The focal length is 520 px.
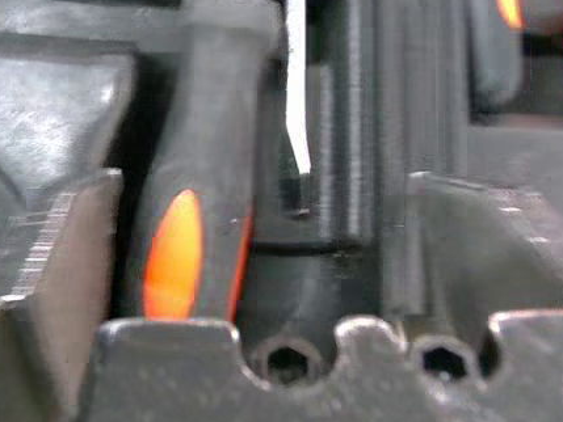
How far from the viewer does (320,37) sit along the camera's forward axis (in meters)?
0.131

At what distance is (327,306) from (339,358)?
0.242 feet

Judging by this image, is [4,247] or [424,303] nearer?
[4,247]

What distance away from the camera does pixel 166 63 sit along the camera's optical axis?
4.89 inches

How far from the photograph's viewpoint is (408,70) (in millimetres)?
123

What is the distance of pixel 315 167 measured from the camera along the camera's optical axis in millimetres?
126

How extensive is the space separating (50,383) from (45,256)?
1.7 cm

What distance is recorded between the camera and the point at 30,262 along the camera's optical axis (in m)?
0.063

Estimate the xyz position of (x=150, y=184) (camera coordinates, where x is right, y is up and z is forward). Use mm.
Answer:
(-28, 6, 107)

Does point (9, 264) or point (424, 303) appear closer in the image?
point (9, 264)

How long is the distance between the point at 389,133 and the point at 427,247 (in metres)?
0.029

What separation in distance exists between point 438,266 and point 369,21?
0.060 metres

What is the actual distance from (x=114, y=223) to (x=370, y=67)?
0.225 ft

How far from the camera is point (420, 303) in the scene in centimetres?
11.0

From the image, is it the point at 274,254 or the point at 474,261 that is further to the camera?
the point at 274,254

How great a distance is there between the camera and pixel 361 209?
0.397 feet

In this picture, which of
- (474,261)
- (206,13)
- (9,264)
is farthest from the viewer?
(206,13)

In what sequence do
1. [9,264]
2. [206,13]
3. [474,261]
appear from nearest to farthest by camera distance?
[9,264] < [474,261] < [206,13]

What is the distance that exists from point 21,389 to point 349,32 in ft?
0.332

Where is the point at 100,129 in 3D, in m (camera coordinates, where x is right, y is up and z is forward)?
(-0.038, 0.017, 0.106)

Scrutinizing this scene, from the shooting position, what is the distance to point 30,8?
0.396 feet

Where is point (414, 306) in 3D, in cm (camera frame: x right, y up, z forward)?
(2.7, -1.9, 11.1)

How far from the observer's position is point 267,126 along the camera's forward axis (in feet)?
0.407
